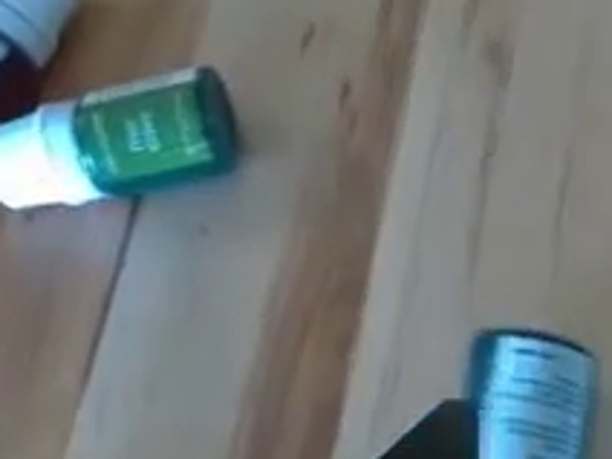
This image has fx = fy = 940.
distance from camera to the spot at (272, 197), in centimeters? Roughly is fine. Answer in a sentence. From where the picture was taken, the spot at (272, 197) is about 18 cm away.
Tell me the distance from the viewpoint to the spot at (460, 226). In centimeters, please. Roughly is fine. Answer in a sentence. Measured from the camera, the spot at (460, 226) is 16 cm away.
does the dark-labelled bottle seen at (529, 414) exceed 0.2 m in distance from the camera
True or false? False.
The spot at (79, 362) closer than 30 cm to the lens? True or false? True.
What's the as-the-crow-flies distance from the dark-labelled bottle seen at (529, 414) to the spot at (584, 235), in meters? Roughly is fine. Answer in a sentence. The Euclidean distance from the dark-labelled bottle seen at (529, 414) to the spot at (584, 235) measures 0.04 m.
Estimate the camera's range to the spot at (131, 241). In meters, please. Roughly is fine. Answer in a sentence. Relative to the camera, the spot at (131, 241) sits at a depth of 0.18 m.
